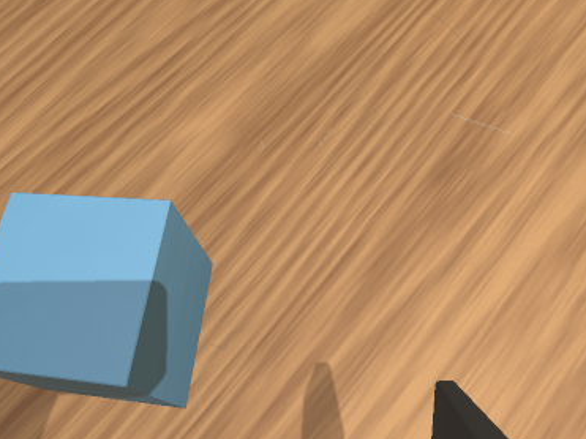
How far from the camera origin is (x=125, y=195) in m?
0.203

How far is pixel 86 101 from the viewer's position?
22.7cm

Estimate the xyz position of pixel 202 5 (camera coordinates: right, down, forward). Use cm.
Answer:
(-4.5, -10.6, 24.7)

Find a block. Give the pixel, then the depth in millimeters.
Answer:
(89, 299), 129 millimeters

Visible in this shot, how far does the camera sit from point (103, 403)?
16.7 cm

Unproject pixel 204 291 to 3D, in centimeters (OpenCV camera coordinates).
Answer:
(-3.2, 2.5, 17.6)

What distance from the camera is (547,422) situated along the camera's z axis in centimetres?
15.3

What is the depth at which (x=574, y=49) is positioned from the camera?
21.2 centimetres

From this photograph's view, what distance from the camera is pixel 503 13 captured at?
225 millimetres

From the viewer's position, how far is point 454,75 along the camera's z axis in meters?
0.213

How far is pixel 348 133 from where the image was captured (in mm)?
205
